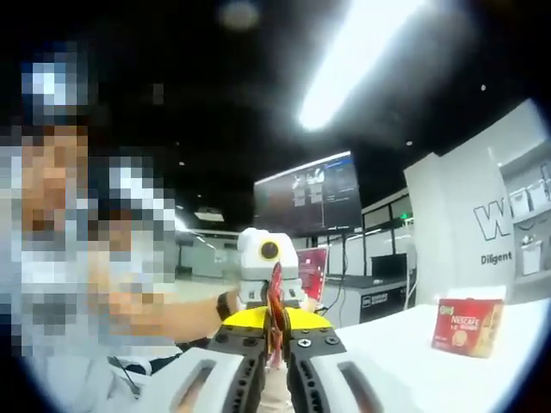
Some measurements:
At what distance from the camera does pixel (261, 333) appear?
0.07 m.
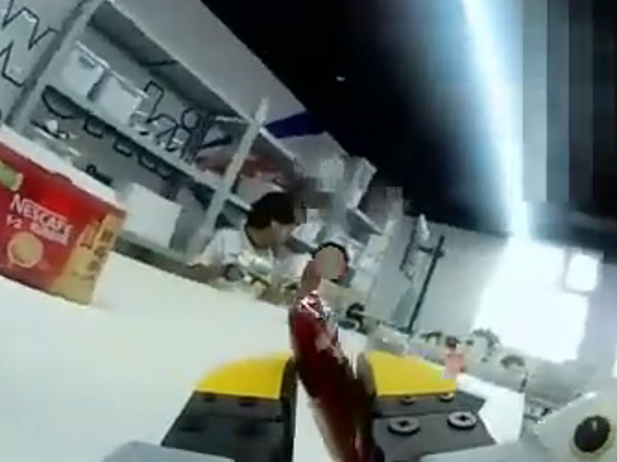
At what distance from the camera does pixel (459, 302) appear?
4.63 m.
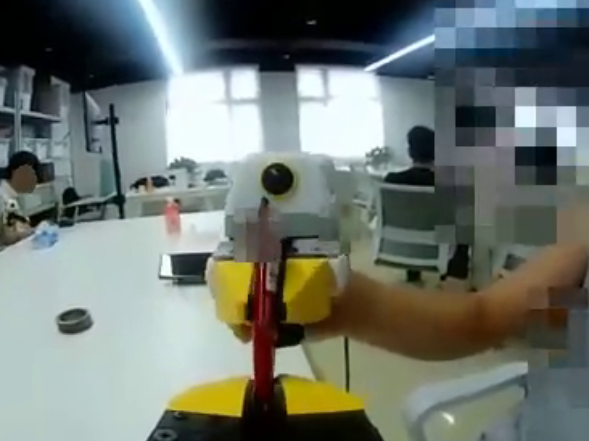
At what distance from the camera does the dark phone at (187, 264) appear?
0.84 m.
